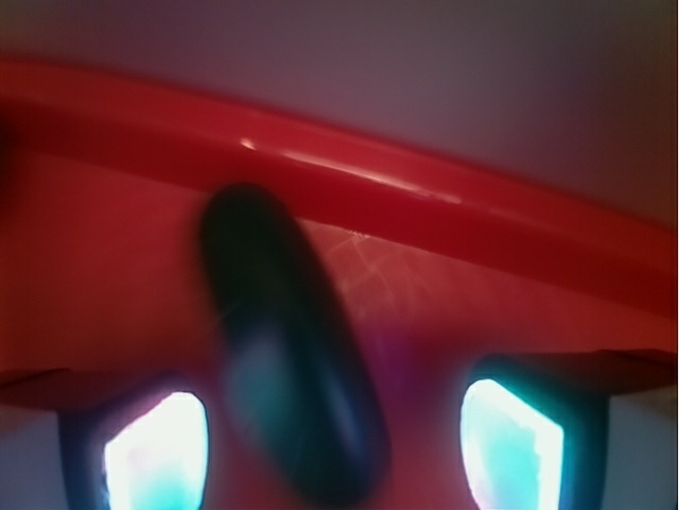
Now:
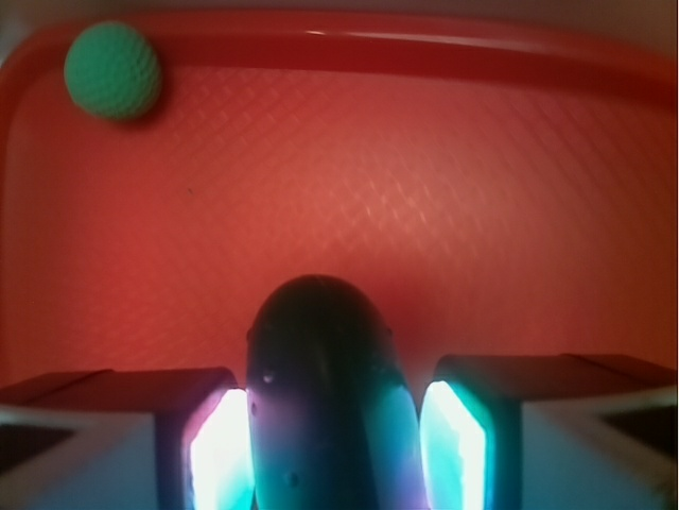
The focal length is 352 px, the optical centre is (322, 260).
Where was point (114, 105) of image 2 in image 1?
out of view
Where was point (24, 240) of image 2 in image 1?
out of view
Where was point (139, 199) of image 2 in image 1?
out of view
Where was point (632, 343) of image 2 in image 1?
out of view
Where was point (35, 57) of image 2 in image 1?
out of view
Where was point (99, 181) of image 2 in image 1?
out of view
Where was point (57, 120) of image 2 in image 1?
out of view
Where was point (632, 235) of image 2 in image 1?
out of view
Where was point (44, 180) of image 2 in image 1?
out of view
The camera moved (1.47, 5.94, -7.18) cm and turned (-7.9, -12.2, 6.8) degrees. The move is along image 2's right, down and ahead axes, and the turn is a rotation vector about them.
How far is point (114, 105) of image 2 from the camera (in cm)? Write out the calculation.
In image 1: out of view, so can't triangulate
Depth by eye: about 13.6 cm
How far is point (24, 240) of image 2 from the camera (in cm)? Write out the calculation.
In image 1: out of view, so can't triangulate
Depth by eye: about 17.7 cm
